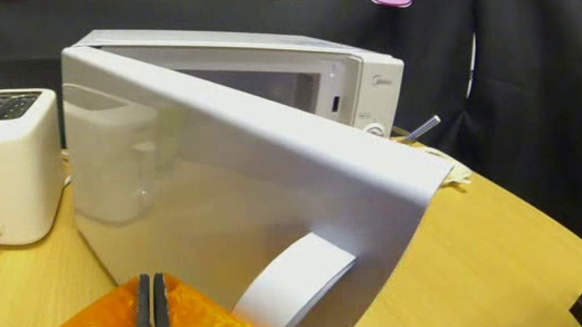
The depth gap between the spot at pixel (282, 161) and the farther spot at pixel (365, 123) is 0.295 metres.
Of the spot at pixel (134, 114) and the white microwave @ (343, 78), the shallower in depth is the spot at pixel (134, 114).
From the viewpoint of this photo, the spot at pixel (78, 82) is 0.232 metres away.
From the viewpoint of this photo, the spot at pixel (210, 219) is 0.163 metres away.
The additional distance from the camera to the spot at pixel (431, 222), beyond the spot at pixel (146, 263), is 0.285 metres.
A string stretched from the spot at pixel (431, 222) to the white microwave @ (343, 78) would measure 0.275 metres.
A straight line from the spot at pixel (365, 123) to the spot at pixel (78, 82) would be 0.320 metres long.
